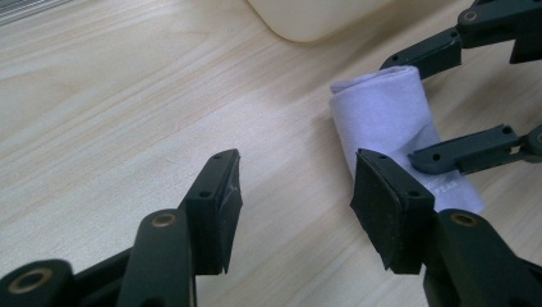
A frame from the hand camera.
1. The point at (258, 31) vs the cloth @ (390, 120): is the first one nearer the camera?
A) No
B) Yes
A)
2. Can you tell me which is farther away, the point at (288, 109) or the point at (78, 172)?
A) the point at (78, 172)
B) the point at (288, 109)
B)
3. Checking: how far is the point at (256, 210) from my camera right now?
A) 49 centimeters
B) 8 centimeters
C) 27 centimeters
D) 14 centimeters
D)
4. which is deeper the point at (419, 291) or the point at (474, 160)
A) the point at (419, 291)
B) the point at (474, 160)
A)
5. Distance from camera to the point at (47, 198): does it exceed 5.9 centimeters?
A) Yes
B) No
A)
